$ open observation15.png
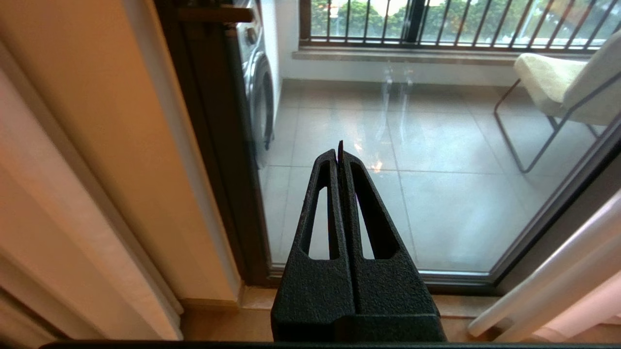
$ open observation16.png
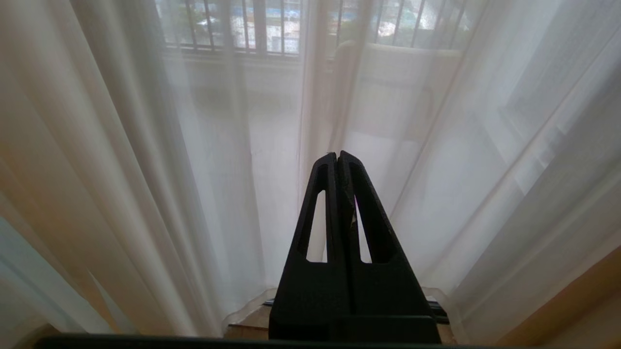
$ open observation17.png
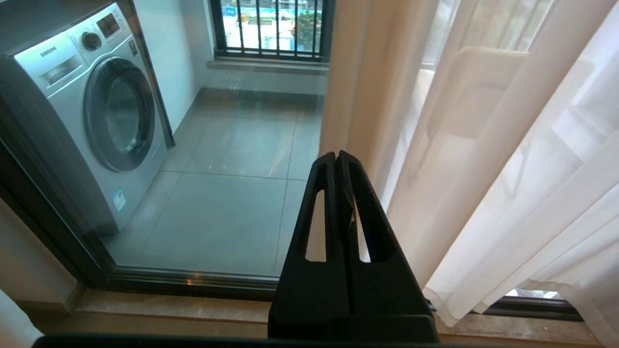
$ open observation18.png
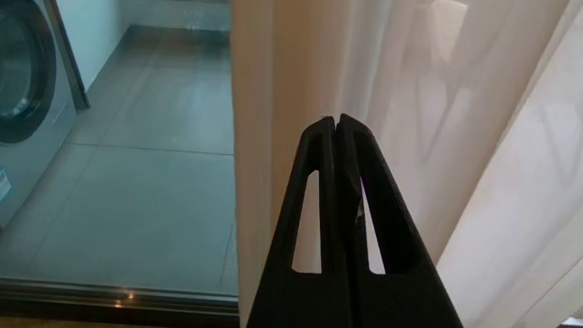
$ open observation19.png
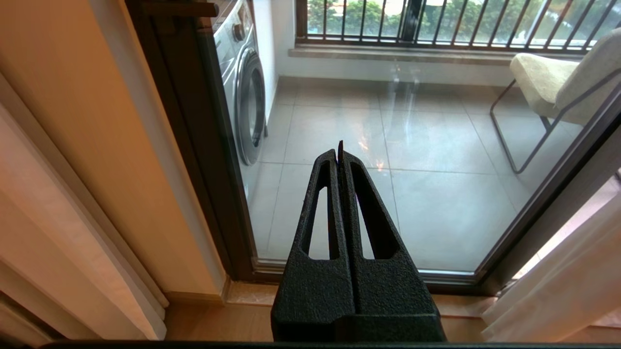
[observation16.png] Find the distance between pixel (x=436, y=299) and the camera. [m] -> 1.262 m.
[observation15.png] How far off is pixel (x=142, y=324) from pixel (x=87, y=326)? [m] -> They're about 0.156 m apart.
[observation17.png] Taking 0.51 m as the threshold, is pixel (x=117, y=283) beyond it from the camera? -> yes
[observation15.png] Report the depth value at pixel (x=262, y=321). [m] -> Depth: 1.141 m.
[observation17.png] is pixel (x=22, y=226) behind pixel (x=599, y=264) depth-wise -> no
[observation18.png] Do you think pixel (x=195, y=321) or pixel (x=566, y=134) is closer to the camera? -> Pixel (x=566, y=134) is nearer.
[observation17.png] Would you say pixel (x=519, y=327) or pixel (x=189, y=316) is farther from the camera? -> pixel (x=519, y=327)
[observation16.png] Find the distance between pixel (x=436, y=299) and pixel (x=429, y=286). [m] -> approx 0.094 m
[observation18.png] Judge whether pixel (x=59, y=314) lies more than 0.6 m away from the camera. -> yes
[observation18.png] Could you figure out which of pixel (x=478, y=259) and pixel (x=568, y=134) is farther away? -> My answer is pixel (x=478, y=259).
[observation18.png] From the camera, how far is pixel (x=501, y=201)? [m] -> That's 0.785 m.
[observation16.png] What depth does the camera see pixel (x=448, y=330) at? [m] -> Roughly 1.202 m.
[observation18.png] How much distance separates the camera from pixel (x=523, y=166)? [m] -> It's about 0.728 m away.
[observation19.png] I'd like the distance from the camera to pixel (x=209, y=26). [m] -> Around 0.700 m.
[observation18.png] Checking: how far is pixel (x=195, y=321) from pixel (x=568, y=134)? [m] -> It comes to 0.912 m.
